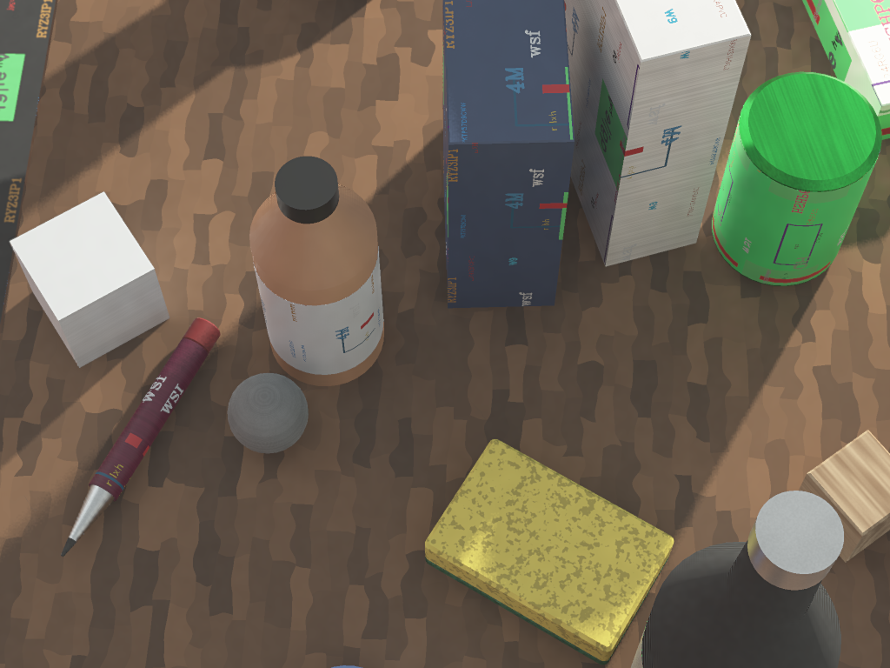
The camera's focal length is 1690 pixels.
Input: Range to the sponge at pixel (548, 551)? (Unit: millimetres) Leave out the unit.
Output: 860
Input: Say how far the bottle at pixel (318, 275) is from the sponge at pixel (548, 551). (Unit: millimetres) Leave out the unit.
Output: 183
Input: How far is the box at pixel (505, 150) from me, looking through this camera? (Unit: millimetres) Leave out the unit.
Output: 809
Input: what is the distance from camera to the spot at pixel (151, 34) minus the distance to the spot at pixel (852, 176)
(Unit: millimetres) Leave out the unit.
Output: 174
